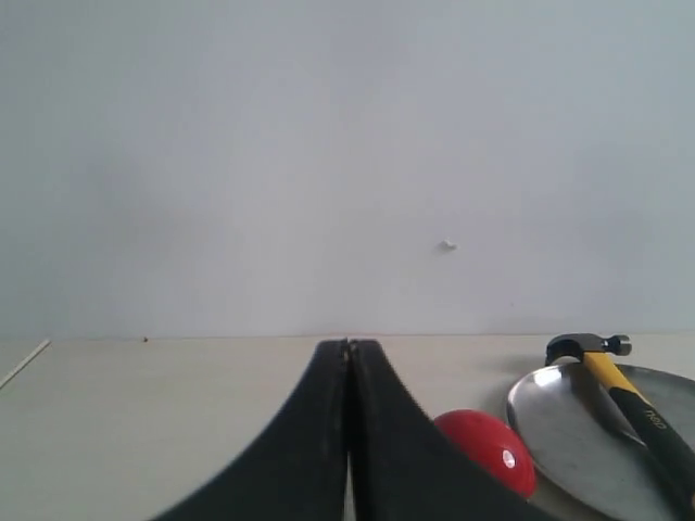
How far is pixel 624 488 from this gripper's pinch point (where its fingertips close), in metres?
0.425

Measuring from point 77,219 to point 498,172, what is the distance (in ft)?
1.673

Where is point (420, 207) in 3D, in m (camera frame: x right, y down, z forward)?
(0.093, -0.035, 0.657)

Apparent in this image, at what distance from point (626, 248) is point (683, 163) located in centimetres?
11.8

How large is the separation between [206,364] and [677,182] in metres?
0.605

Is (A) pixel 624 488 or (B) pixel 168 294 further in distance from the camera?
(B) pixel 168 294

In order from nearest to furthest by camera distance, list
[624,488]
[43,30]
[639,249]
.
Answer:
[624,488] → [43,30] → [639,249]

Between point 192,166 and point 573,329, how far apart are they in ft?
1.738

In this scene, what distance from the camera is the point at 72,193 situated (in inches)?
25.16

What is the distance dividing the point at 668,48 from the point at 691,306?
0.331 metres

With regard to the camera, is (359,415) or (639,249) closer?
(359,415)

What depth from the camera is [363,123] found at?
2.025 feet

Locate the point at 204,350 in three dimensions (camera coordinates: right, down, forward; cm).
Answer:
(-17.8, 14.4, 67.9)

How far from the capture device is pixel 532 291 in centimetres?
69.5

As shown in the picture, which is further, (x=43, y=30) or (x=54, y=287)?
(x=54, y=287)

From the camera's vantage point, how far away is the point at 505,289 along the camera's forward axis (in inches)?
27.33

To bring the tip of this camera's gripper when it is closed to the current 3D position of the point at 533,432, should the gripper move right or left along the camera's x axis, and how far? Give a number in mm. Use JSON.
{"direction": "right", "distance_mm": 175}

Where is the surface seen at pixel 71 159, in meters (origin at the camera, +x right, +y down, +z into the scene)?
(-0.318, -0.090, 0.626)

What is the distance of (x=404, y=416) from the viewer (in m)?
0.084

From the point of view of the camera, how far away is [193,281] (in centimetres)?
67.9

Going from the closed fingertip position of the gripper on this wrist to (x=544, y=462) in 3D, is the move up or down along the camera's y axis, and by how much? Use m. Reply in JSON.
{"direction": "down", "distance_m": 0.164}

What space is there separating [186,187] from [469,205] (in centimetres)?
34.4

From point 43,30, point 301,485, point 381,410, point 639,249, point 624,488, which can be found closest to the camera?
point 301,485

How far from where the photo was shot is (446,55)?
0.592 metres

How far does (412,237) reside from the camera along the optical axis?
670 millimetres

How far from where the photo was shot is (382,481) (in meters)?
0.066

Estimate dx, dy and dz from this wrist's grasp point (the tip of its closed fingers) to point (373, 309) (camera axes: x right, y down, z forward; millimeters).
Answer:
(35, 64, 580)
